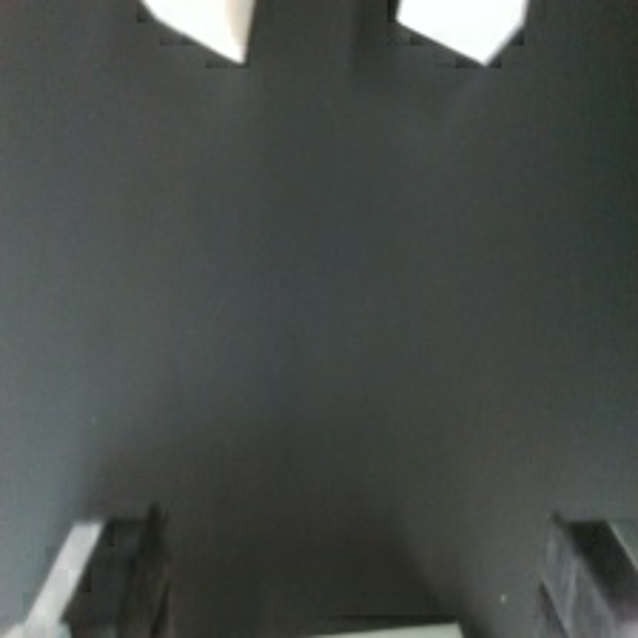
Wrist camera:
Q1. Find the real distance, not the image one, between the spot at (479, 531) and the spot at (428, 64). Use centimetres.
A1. 9.0

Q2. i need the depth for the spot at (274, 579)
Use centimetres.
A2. 15.7

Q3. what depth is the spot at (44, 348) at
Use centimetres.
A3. 15.6

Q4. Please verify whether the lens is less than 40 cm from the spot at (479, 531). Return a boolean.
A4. True

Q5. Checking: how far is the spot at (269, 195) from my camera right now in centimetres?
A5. 15.2

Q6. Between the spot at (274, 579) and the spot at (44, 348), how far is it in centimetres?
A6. 9.2

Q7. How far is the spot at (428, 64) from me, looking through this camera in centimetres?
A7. 14.8

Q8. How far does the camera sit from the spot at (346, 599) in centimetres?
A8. 15.6

